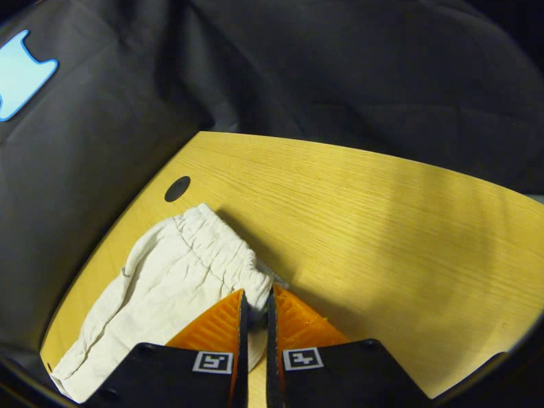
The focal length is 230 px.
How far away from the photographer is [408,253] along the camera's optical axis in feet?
0.437

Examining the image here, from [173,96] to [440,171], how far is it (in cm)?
50.2

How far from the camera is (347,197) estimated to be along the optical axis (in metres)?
0.187

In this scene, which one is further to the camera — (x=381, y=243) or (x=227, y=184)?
(x=227, y=184)

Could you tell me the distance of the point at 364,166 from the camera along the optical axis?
0.649ft

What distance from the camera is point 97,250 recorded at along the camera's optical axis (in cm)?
36.1

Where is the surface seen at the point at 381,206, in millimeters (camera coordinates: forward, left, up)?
(166, -91, -2)

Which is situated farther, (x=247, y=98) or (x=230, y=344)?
(x=247, y=98)

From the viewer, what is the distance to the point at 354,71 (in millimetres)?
352

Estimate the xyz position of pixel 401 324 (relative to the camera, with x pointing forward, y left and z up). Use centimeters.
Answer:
(10.5, -8.6, -8.8)

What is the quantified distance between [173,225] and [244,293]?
11.9 centimetres

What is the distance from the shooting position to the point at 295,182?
22.9 cm

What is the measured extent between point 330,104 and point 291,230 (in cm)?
41.3

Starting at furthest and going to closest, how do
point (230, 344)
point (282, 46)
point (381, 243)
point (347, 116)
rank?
point (347, 116), point (282, 46), point (381, 243), point (230, 344)

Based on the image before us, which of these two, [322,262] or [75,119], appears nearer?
[322,262]

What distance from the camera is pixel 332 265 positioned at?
0.513 ft

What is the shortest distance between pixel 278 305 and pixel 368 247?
0.272ft

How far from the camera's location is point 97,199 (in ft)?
1.192

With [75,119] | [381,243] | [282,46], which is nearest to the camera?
[381,243]

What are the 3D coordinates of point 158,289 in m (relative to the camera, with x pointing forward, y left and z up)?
(0.179, 0.109, -0.095)

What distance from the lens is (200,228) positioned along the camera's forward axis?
0.192m

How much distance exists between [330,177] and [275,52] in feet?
1.350

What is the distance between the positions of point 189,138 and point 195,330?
1.572 feet
